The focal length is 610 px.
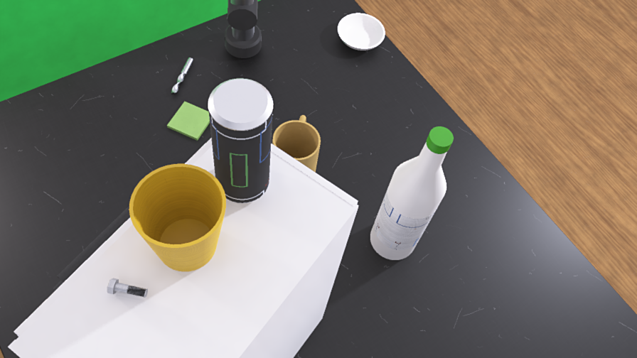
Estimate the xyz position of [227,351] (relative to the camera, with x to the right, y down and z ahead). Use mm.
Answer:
(-79, 150, 532)

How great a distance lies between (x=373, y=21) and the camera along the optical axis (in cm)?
123.3

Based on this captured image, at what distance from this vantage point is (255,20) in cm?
109.6

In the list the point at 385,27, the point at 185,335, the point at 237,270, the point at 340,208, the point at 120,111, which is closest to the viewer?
the point at 185,335

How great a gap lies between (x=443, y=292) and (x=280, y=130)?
366 mm

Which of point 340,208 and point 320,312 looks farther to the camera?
point 320,312

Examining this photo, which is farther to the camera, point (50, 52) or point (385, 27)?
point (385, 27)

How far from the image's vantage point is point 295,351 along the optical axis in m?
0.876

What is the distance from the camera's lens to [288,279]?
57.1 cm

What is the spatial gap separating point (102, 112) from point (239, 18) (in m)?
0.294

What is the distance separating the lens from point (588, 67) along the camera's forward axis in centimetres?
236.7

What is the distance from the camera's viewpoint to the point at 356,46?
3.894 ft

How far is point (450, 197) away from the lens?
1.064 metres

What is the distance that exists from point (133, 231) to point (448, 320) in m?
0.556

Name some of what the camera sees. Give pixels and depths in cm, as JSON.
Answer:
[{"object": "bowl", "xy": [361, 31], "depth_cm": 123.7}, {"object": "can", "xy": [241, 138], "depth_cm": 50.3}, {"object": "cup", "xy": [179, 214], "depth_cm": 58.0}, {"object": "tile", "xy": [190, 121], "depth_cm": 108.6}]

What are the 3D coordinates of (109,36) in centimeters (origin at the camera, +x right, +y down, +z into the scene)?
(-48.3, -33.0, 142.0)

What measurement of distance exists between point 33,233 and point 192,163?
0.465m

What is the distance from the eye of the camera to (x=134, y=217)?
50.2cm
